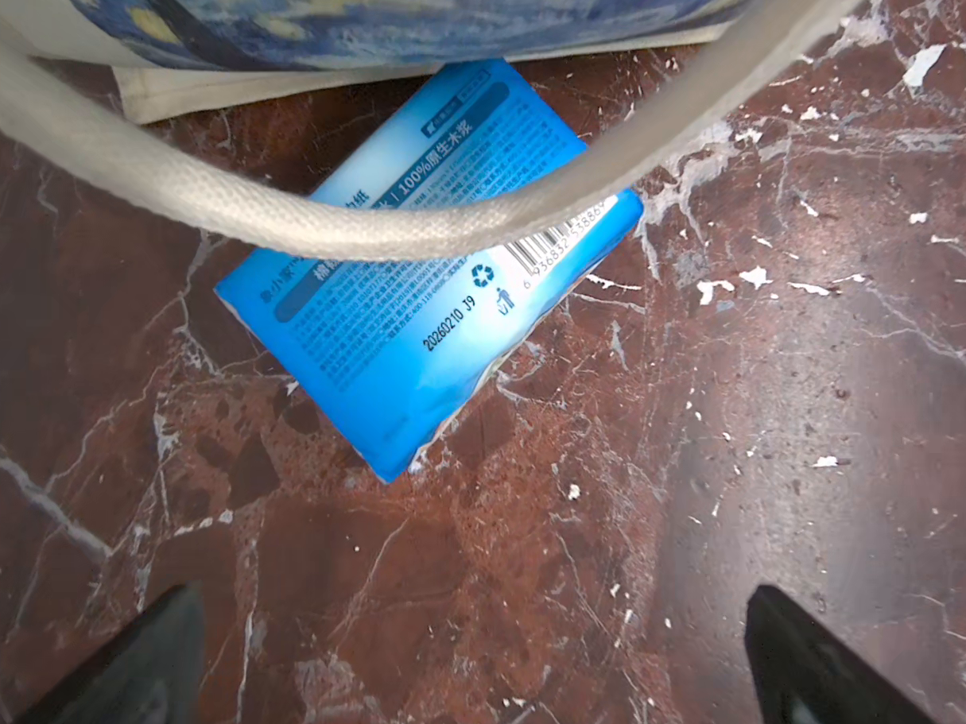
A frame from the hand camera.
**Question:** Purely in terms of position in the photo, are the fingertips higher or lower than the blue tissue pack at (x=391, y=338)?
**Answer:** lower

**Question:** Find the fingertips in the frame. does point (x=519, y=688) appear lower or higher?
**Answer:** lower

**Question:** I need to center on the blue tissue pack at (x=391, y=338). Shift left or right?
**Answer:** left

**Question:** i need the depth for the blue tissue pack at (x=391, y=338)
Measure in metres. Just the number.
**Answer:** 0.182

